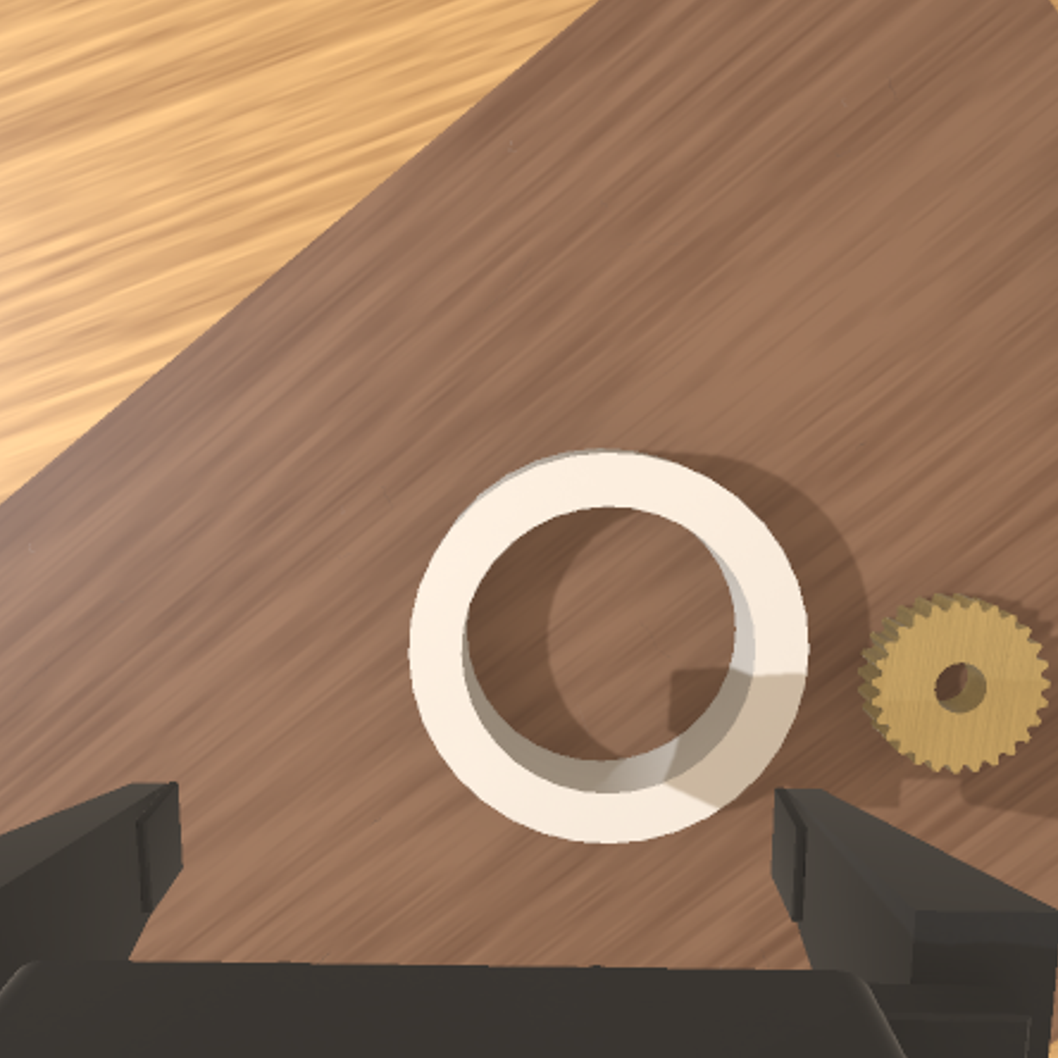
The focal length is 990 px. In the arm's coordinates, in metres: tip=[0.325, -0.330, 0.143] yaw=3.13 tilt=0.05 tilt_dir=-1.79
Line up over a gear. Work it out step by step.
Gear: pixel (985, 696)
Where the gripper would land: (494, 660)
Offset right in the picture ≈ 0.133 m
Offset up in the picture ≈ -0.005 m
Picture right, in the arm's axes = (cos(yaw), sin(yaw)) = (cos(3.13), sin(3.13)) = (-1.000, 0.012)
Picture up, in the arm's axes = (-sin(yaw), cos(yaw)) = (-0.012, -1.000)
Move = offset right × picture right + offset up × picture up = 0.133 × (-1.000, 0.012) + (-0.005) × (-0.012, -1.000) = (-0.133, 0.007) m
New position = tip + move = (0.325, -0.330) + (-0.133, 0.007) = (0.192, -0.323) m
Distance to move = √((-0.133)² + 0.007²) = 0.133 m
Lined up before moving (within 0.02 m)? 0.133 ≥ 0.02, so no
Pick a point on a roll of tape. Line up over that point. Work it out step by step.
Roll of tape: pixel (661, 773)
Where the gripper would land: (494, 660)
Offset right in the picture ≈ 0.045 m
Offset up in the picture ≈ -0.025 m
Picture right, in the arm's axes = (cos(yaw), sin(yaw)) = (cos(3.13), sin(3.13)) = (-1.000, 0.012)
Picture up, in the arm's axes = (-sin(yaw), cos(yaw)) = (-0.012, -1.000)
Move = offset right × picture right + offset up × picture up = 0.045 × (-1.000, 0.012) + (-0.025) × (-0.012, -1.000) = (-0.045, 0.026) m
New position = tip + move = (0.325, -0.330) + (-0.045, 0.026) = (0.280, -0.304) m
Distance to move = √((-0.045)² + 0.026²) = 0.052 m
Lined up before moving (within 0.02 m)? 0.052 ≥ 0.02, so no
